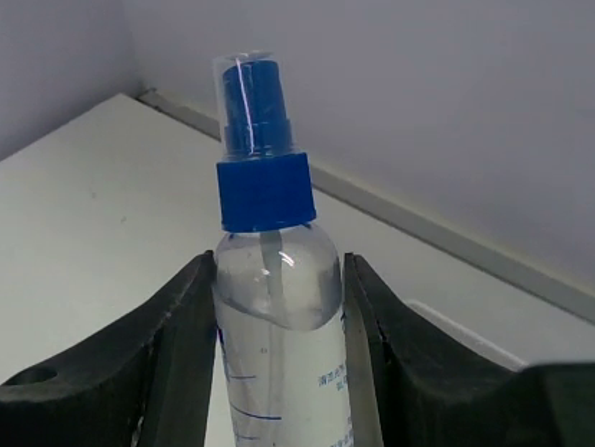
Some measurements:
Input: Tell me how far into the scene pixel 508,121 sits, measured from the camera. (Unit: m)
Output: 0.418 m or so.
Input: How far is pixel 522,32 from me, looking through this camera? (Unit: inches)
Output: Maybe 14.6 in.
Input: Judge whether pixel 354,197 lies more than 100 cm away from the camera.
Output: No.
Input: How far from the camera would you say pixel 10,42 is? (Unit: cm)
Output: Looks like 56.2 cm.
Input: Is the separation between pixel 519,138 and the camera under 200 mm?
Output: No.
